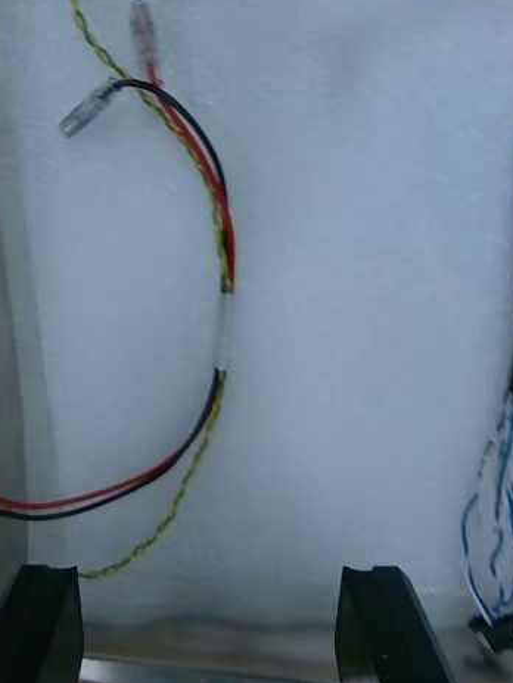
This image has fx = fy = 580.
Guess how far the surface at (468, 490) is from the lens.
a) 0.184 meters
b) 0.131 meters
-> a)
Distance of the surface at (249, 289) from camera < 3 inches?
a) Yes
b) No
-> b)
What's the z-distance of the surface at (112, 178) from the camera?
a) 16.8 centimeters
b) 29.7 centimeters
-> a)
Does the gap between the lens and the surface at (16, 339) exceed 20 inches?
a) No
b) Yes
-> a)
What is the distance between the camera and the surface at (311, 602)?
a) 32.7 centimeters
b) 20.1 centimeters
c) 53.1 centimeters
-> b)
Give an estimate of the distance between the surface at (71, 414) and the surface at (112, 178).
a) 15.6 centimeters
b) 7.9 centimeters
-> b)
